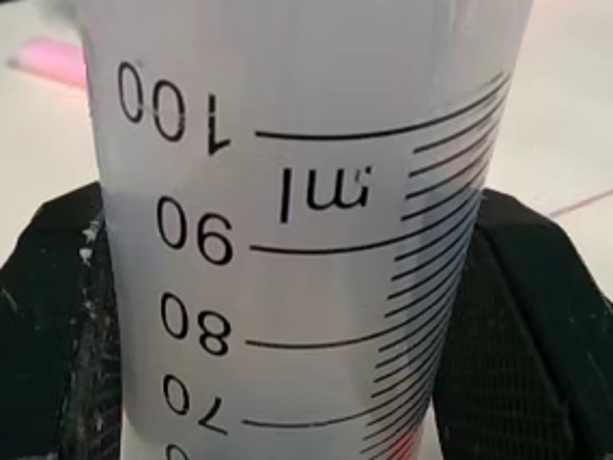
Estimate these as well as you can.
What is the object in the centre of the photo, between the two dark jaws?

It is a translucent plastic measuring container with black graduation marks.

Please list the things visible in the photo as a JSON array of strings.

["translucent measuring container", "black gripper jaws", "blurry pink object", "pale surface"]

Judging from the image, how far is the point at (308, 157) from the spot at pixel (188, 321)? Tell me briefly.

About 20 millimetres apart.

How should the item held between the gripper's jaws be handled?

Grip gently to avoid deforming it.

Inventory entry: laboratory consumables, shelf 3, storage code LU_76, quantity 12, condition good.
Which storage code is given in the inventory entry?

LU_76

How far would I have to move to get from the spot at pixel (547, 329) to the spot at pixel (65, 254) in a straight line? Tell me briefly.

They're about 39 millimetres apart.

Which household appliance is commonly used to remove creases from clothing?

An iron.

